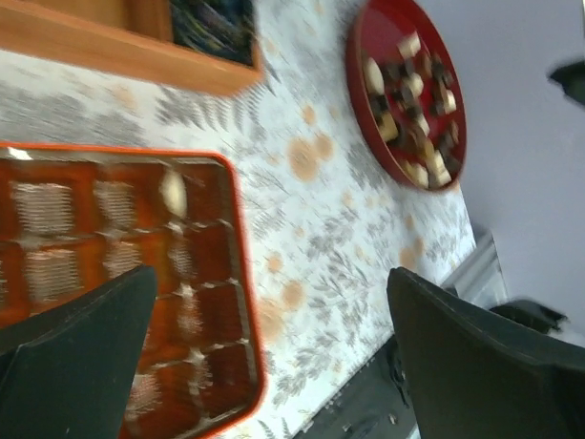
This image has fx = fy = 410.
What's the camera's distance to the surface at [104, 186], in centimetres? roughly 24.8 centimetres
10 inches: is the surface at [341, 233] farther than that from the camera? yep
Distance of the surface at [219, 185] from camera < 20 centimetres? nope
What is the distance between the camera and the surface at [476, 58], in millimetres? roughly 704 millimetres
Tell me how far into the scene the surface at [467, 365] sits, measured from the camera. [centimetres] roughly 8.9 centimetres
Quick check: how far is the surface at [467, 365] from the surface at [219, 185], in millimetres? roughly 233 millimetres
